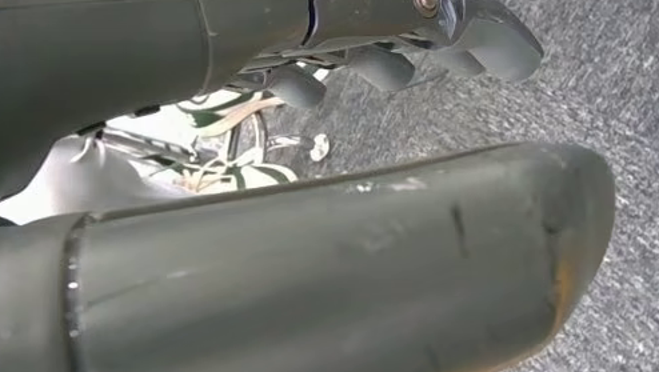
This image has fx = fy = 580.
the spot at (586,350) z distance from camera:
62.8 cm
the spot at (612,78) camera distance:
70.7 cm
the spot at (608,68) depth value:
71.6 cm
the spot at (202,126) distance from viewpoint:
117.9 cm
measured distance the spot at (603,298) to the spot at (612,78):
28.2 cm
depth offset the spot at (351,100) relative to the spot at (594,324):
46.6 cm
the spot at (603,298) distance from viewpoint:
63.3 cm
real distance the spot at (608,68) to the spot at (586,350):
35.8 cm
